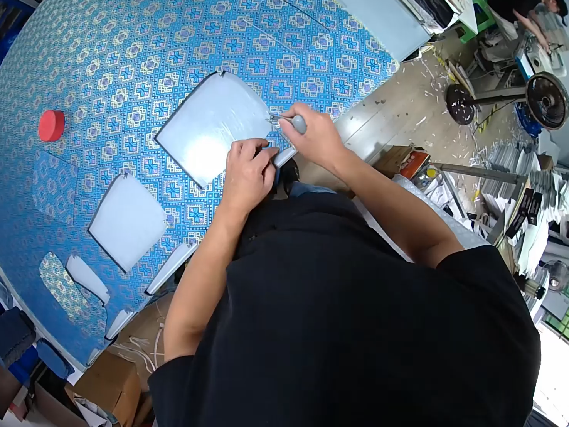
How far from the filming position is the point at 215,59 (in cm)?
40.3

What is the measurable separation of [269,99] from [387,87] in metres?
1.286

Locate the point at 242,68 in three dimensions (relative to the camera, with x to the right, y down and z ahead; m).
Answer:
(-0.084, -0.296, 0.416)

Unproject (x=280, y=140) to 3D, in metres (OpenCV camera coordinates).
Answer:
(-0.008, -0.147, 0.461)

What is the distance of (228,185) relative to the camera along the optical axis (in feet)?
1.409

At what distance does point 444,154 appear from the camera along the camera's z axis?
143.7 centimetres

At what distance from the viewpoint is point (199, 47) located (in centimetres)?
38.9

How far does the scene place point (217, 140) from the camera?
453mm

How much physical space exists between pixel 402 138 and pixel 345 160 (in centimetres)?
129.6

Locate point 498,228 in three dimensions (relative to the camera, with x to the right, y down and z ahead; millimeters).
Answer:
(908, 67, 695)

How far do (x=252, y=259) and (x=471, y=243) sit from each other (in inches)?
34.17

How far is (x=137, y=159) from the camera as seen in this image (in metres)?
0.432

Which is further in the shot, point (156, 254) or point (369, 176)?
point (156, 254)

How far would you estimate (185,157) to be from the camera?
451mm

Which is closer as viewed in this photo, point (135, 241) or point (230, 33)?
point (230, 33)

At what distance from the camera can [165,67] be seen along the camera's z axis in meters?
0.391

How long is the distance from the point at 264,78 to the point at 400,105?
132.5 centimetres

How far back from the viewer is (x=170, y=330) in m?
0.296

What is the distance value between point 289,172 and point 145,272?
95.5cm

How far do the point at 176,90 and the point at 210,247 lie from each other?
1.086 ft

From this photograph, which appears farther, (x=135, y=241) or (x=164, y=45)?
(x=135, y=241)

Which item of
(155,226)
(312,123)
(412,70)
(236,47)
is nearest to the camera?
(312,123)

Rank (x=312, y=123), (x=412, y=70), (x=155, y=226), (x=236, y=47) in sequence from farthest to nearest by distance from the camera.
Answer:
1. (x=412, y=70)
2. (x=155, y=226)
3. (x=236, y=47)
4. (x=312, y=123)
